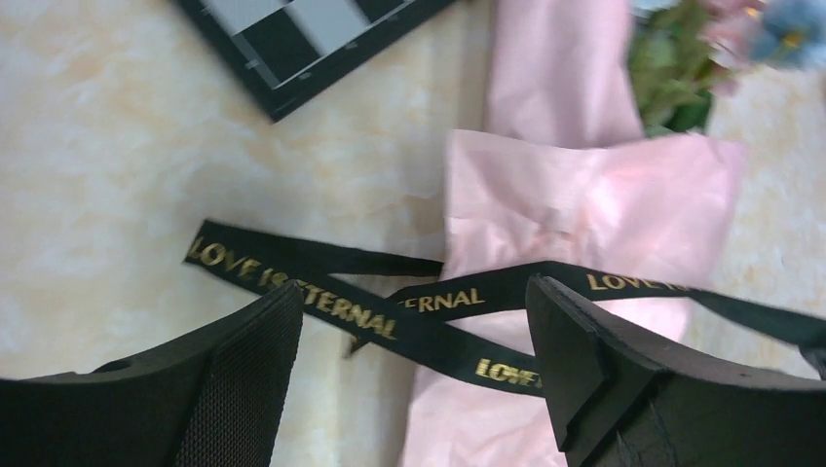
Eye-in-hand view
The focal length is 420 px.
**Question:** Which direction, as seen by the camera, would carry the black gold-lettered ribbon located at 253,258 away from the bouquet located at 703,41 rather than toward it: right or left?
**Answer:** left

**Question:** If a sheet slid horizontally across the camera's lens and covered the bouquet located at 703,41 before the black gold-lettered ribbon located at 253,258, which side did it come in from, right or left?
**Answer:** right

